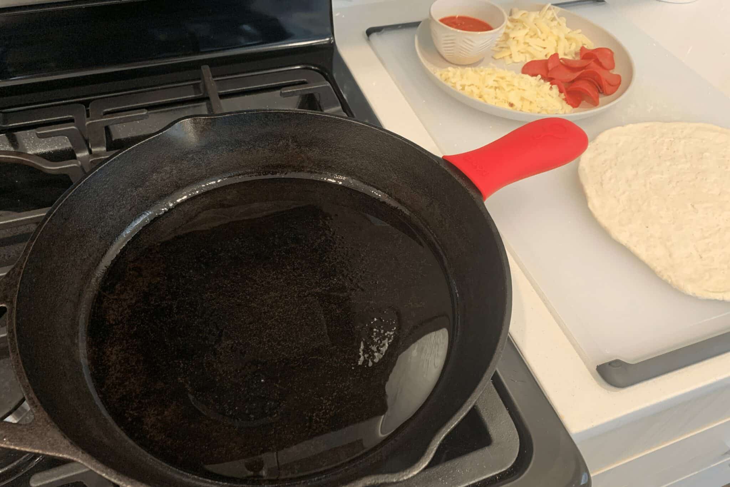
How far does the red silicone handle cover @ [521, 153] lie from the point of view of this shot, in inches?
Approximately 27.0 in.

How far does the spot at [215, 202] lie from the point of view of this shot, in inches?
Approximately 29.1 in.

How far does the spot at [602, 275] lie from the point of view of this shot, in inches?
Approximately 28.5 in.

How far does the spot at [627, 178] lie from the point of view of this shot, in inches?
Approximately 31.3 in.

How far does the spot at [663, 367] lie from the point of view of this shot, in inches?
Approximately 25.5 in.

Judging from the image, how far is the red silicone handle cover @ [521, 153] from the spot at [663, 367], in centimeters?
Approximately 23.9 cm.

